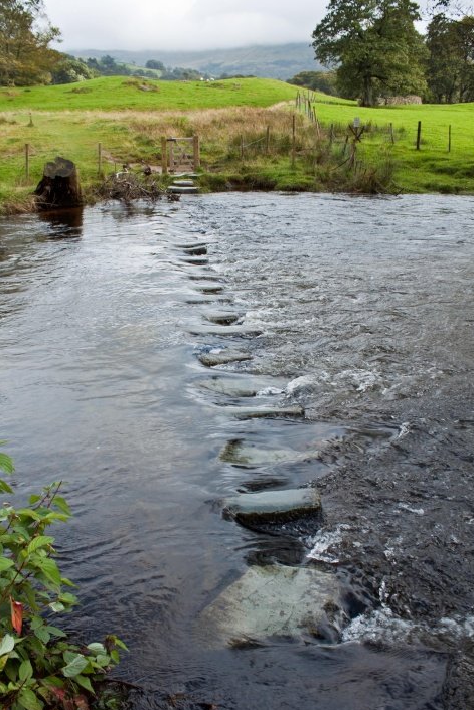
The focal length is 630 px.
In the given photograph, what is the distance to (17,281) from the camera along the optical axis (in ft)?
41.0

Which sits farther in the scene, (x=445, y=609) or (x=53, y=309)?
(x=53, y=309)

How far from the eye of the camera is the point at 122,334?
932 cm

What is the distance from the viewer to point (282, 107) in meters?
51.1

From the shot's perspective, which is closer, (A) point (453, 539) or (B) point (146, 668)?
(B) point (146, 668)

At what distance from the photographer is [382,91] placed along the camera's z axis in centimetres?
7344

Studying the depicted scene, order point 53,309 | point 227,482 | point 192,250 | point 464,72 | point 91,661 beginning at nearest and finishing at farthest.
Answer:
point 91,661 < point 227,482 < point 53,309 < point 192,250 < point 464,72

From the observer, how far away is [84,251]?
50.5ft

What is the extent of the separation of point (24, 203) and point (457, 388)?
18.1 metres

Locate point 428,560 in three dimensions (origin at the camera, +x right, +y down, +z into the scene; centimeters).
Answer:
(129, 139, 424)

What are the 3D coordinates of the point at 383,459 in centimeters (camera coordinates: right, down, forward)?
(131, 93, 563)

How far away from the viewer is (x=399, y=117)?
49.7m

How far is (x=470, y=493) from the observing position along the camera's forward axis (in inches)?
199

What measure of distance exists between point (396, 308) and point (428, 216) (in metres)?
11.3

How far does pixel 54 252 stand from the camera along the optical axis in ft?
49.7

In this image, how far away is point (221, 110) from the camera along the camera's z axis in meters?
46.0

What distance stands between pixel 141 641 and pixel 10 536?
136cm

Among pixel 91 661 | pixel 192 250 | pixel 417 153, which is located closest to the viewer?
pixel 91 661

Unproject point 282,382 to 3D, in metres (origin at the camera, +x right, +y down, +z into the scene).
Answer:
(0.53, 0.33, 7.41)

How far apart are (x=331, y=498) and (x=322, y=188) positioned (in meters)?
24.7

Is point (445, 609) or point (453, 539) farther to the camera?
point (453, 539)

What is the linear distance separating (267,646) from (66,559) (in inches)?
60.0

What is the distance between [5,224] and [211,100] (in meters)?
43.3
